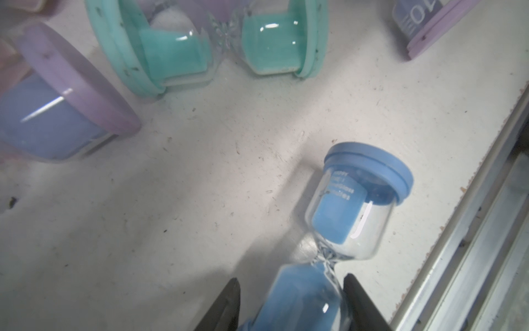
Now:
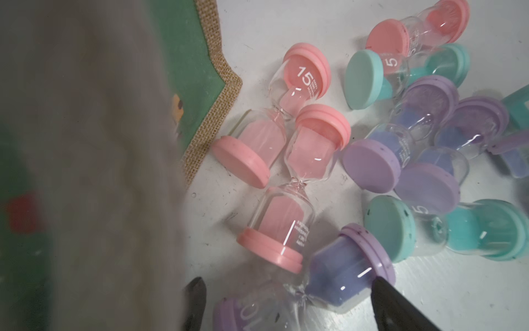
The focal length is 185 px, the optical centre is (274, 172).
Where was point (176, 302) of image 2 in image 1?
moved
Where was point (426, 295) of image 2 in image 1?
[437, 86]
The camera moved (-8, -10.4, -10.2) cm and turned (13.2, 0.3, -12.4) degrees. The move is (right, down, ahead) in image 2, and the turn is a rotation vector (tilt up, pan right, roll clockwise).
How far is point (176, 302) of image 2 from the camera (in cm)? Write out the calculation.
Match in image 1: it moved, so can't triangulate
Depth by eye ≈ 8.8 cm
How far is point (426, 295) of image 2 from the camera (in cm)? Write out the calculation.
Match in image 1: (437, 86)
Lens distortion: small, but non-square pixels can throw off triangulation
Depth by eye ≈ 16.6 cm
